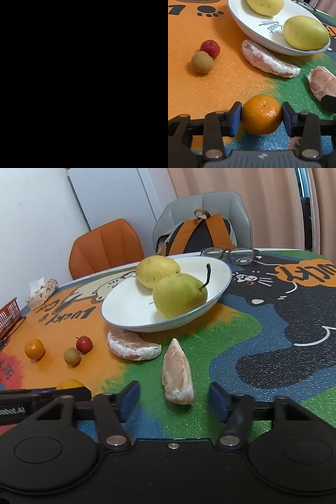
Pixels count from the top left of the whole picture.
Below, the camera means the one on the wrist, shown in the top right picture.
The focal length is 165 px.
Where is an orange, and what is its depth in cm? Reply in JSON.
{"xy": [261, 115], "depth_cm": 12.7}
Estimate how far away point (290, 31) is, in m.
0.26
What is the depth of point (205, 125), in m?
0.08
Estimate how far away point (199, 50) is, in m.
0.20
